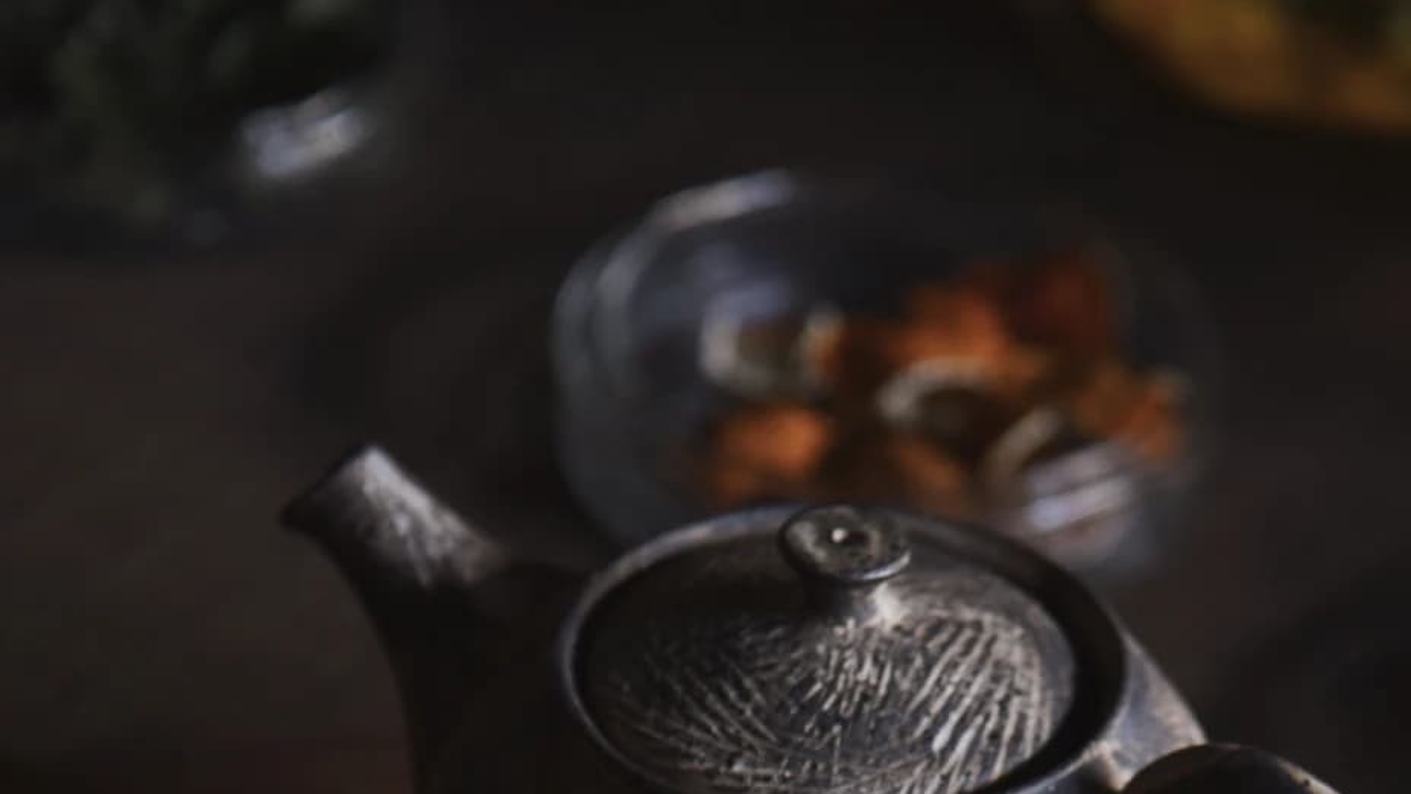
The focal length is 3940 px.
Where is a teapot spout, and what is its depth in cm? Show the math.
Position in the image: (423, 586)
Opposite edges: (345, 461), (479, 682)
Span in pixels = sqrt((479 - 345)**2 + (682 - 461)**2) = 258 px
Real span ~ 3.9 cm
Distance = focal length * real span / span in pixels = 3940 * 3.9 / 258 = 59.6 cm
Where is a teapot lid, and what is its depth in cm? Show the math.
Position in the image: (827, 663)
Opposite edges: (575, 663), (1072, 668)
Span in pixels = sqrt((1072 - 575)**2 + (668 - 663)**2) = 497 px
Real span ~ 6.9 cm
Distance = focal length * real span / span in pixels = 3940 * 6.9 / 497 = 54.7 cm
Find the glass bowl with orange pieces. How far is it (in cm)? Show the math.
Position in the image: (882, 368)
Opposite edges: (554, 339), (1211, 391)
Span in pixels = sqrt((1211 - 554)**2 + (391 - 339)**2) = 659 px
Real span ~ 13.5 cm
Distance = focal length * real span / span in pixels = 3940 * 13.5 / 659 = 80.7 cm
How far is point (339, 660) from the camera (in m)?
0.752
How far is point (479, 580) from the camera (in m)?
0.598
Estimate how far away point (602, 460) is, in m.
0.779
